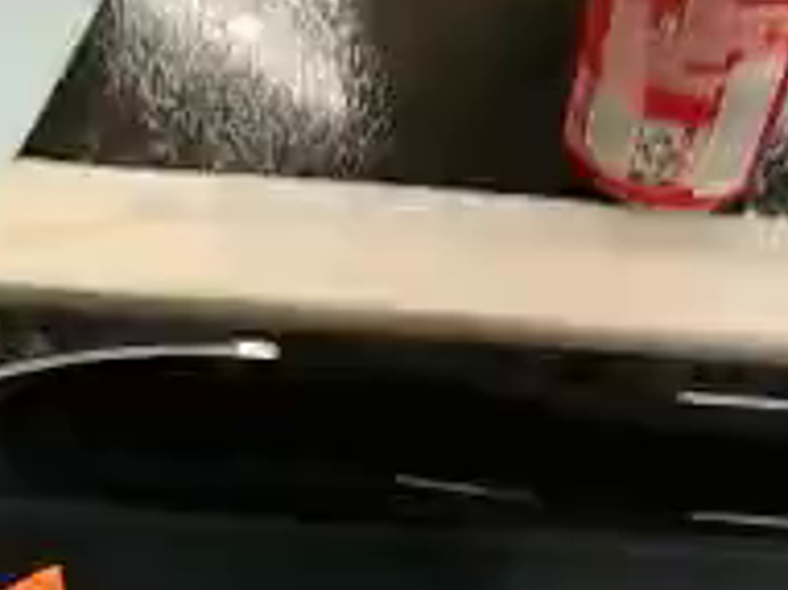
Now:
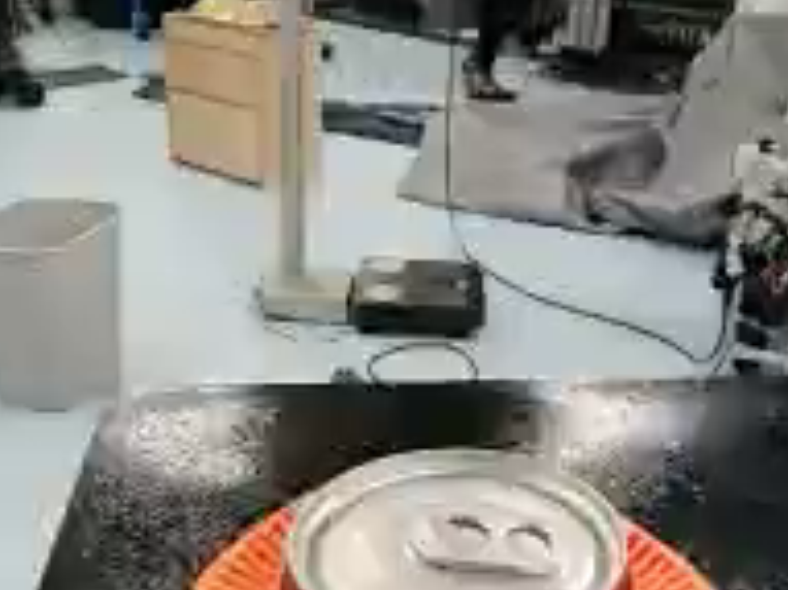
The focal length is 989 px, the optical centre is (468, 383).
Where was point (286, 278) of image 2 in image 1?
out of view
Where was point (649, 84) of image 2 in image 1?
out of view
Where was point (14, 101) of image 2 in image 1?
out of view
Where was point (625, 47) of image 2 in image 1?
out of view
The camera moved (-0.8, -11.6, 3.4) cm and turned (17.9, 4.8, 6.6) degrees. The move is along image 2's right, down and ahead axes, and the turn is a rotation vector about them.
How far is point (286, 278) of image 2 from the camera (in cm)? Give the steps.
Match in image 1: out of view, so can't triangulate
Depth: about 261.4 cm
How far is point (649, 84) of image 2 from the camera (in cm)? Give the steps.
Match in image 1: out of view, so can't triangulate
Depth: about 562.9 cm
